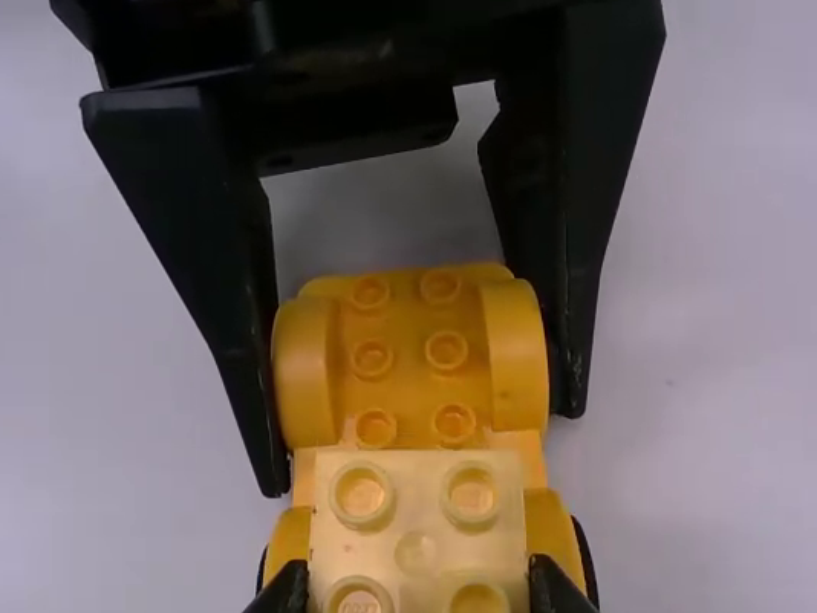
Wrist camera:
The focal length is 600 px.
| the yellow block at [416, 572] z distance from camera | 3 inches. |
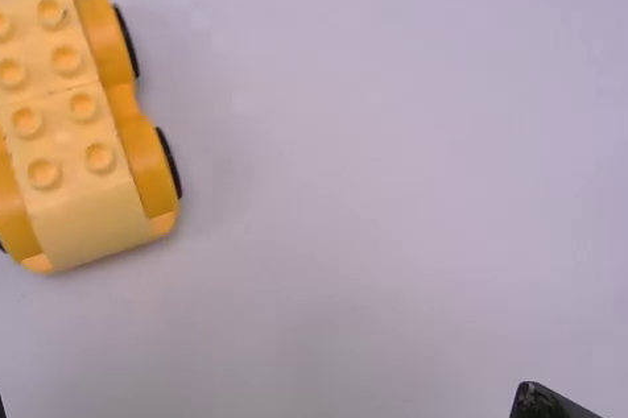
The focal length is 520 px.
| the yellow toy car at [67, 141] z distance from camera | 6 inches. |
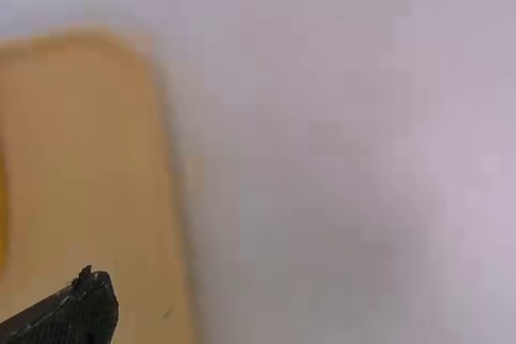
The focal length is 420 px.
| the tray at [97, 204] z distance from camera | 7 inches. |
